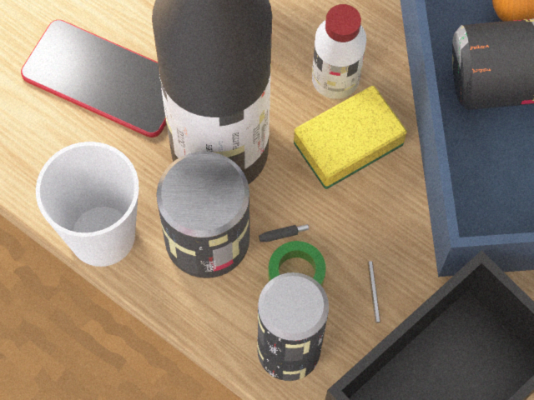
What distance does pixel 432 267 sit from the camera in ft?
3.580

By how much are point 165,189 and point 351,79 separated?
0.224 m

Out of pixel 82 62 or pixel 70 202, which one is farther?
pixel 82 62

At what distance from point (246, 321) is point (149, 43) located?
28.4cm

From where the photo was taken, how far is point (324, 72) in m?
1.111

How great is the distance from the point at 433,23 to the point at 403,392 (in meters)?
0.354

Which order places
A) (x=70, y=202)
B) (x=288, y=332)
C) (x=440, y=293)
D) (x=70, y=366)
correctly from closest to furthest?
(x=288, y=332), (x=440, y=293), (x=70, y=202), (x=70, y=366)

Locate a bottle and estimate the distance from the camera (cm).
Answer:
(339, 52), 107.7 cm

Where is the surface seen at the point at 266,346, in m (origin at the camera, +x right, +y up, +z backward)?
(0.000, -0.114, -0.979)

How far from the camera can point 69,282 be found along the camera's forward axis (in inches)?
73.47

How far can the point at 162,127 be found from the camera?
1131 mm

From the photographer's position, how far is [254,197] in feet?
3.654

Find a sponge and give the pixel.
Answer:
(350, 137)

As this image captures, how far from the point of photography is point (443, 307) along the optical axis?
1.047 m

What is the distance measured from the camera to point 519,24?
3.580ft

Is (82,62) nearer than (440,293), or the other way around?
(440,293)

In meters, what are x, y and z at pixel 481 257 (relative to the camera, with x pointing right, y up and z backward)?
(0.173, -0.046, -1.016)

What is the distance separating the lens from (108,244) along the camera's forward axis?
102.2cm

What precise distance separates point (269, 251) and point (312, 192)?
0.067m
